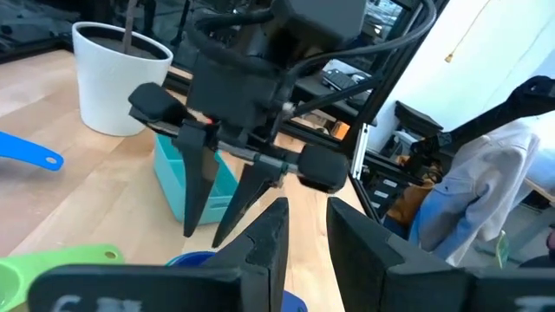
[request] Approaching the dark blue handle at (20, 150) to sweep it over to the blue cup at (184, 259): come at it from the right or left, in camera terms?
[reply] left
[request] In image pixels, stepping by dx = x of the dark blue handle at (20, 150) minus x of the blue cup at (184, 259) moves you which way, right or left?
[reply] left
